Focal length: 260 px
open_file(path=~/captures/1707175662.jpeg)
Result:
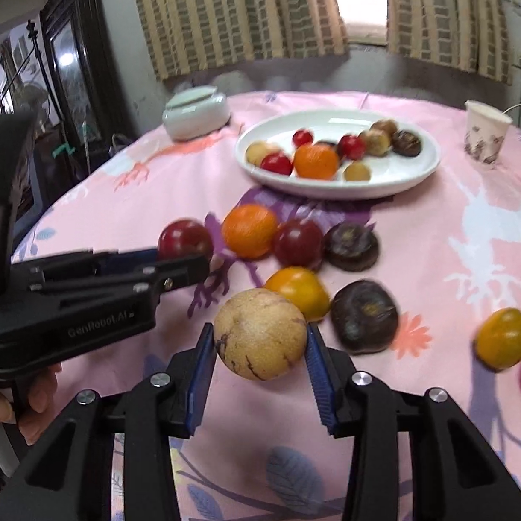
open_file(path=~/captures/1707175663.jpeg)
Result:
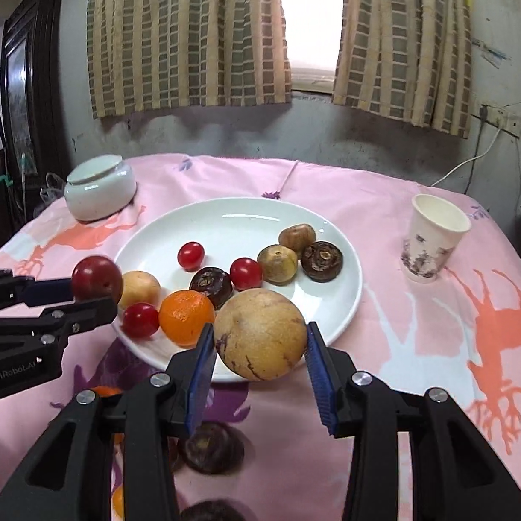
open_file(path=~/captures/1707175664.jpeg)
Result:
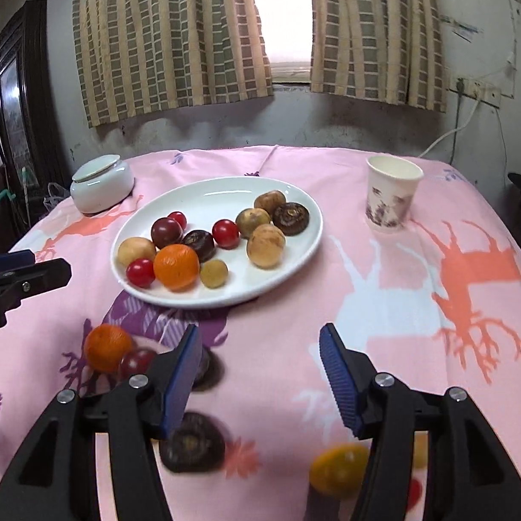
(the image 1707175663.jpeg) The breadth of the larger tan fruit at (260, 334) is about 41 mm.
